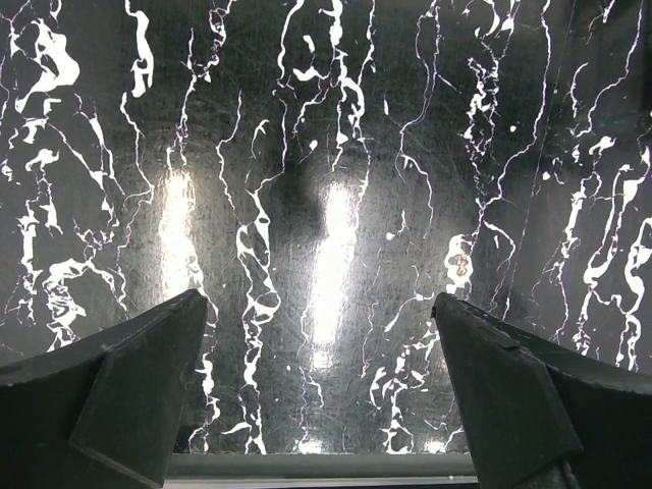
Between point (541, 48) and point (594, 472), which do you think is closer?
point (594, 472)

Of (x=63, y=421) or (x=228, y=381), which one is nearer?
(x=63, y=421)

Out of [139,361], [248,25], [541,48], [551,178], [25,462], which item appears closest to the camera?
[25,462]

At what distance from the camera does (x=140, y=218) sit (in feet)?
0.92

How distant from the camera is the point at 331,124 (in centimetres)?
28.4

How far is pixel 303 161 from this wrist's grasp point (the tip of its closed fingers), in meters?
0.16

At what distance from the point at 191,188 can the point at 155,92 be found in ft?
0.22

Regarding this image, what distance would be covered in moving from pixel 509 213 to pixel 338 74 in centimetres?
17.3

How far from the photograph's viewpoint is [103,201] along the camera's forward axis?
27.4 centimetres

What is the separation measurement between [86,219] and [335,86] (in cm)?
19.8

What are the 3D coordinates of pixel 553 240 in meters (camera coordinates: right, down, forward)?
(0.189, -0.006, 0.330)

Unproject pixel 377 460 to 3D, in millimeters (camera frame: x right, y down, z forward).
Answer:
(45, 192, 356)

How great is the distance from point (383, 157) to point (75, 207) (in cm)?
22.0

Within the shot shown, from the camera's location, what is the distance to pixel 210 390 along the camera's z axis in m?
0.32

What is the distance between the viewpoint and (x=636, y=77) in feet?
1.01

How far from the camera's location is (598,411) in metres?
0.06

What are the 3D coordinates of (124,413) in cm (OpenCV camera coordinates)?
(-4.5, 3.7, 8.8)

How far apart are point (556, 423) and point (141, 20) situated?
0.30 metres

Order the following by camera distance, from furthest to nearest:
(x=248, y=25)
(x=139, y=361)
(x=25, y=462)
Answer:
(x=248, y=25), (x=139, y=361), (x=25, y=462)

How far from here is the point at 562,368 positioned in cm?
7.9

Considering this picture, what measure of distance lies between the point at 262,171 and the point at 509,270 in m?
0.22

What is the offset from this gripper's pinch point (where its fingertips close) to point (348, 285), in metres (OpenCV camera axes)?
(0.019, 0.010, 0.163)

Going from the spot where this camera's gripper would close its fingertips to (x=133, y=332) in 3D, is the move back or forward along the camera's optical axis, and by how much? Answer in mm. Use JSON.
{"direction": "back", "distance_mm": 51}

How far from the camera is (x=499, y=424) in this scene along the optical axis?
0.10m

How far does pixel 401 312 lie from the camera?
32.4cm

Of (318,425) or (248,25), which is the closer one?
(248,25)

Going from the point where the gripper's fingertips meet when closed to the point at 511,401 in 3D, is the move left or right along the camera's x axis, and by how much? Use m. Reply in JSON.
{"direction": "right", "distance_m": 0.045}
